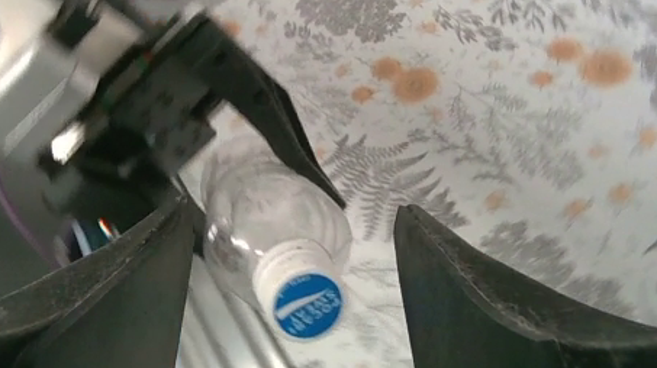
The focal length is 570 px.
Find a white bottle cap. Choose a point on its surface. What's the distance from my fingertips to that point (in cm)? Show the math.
Where the fingertips would meet: pixel (293, 213), depth: about 14.9 cm
White bottle cap: pixel (295, 283), depth: about 19.4 cm
Forward = object depth - fingertip depth = 19.4 - 14.9 = 4.5 cm
Right of the fingertips: about 0.0 cm
Down from the fingertips: about 3.0 cm
Total distance = sqrt(forward^2 + right^2 + down^2) = sqrt(4.5^2 + 0.0^2 + 3.0^2) = 5.4 cm
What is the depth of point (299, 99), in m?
0.633
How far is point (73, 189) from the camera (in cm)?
23.1
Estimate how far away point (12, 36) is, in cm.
17.7
